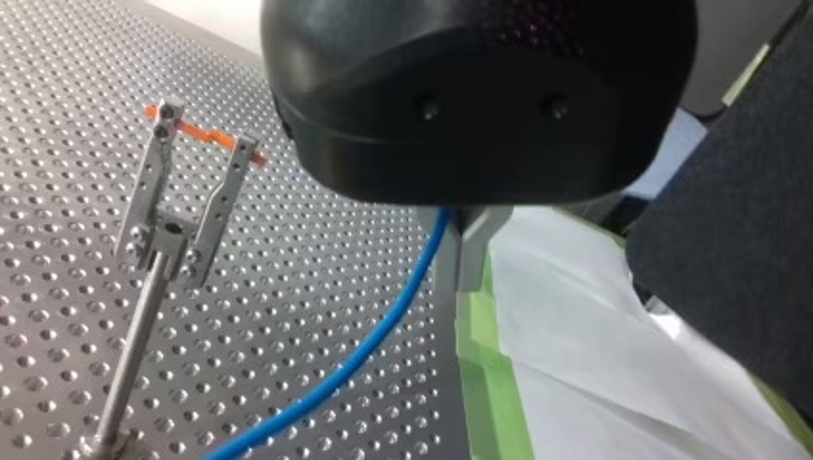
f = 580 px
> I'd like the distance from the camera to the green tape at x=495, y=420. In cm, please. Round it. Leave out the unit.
40
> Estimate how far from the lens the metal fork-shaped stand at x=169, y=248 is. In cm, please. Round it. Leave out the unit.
21
